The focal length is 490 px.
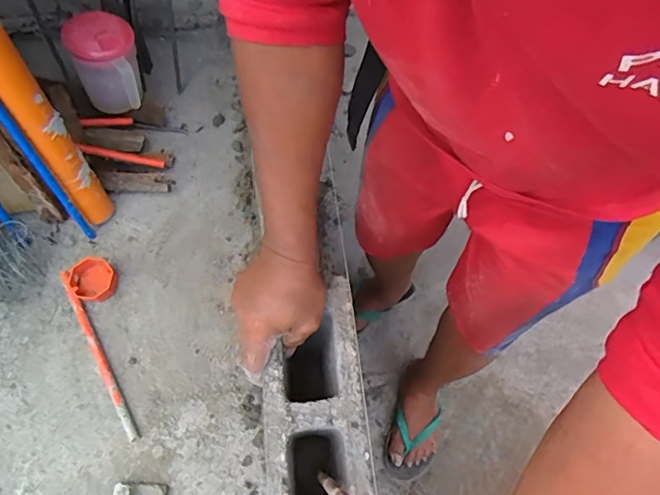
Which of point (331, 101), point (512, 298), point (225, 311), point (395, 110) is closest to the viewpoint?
point (331, 101)

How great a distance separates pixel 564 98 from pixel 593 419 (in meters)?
0.186

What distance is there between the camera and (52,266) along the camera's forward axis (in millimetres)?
1234

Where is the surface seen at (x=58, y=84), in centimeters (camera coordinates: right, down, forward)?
(-70.7, -42.2, 123.4)

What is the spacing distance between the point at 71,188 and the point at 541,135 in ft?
3.664

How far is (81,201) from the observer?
3.885 feet

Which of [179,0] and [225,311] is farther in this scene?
[179,0]

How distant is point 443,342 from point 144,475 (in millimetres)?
725

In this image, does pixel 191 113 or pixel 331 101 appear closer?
pixel 331 101

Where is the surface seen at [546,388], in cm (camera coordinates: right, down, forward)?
(51.3, 33.9, 119.3)

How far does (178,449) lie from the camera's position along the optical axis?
1087mm

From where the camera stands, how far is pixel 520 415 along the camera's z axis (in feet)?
3.841

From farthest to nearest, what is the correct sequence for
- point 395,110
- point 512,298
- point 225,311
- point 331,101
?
point 225,311, point 512,298, point 395,110, point 331,101

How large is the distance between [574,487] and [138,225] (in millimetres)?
1204

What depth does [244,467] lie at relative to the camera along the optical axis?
1.077m

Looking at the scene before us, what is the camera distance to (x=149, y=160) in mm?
1327

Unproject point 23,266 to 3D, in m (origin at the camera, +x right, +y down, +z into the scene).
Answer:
(-0.785, 0.048, 1.198)

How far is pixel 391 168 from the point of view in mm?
639

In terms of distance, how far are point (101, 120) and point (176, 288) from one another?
0.532 m

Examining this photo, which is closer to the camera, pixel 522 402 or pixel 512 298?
pixel 512 298

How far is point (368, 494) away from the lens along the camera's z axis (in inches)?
17.00

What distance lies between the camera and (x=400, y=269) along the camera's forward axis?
1.111 meters

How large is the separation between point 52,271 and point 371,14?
3.946 feet
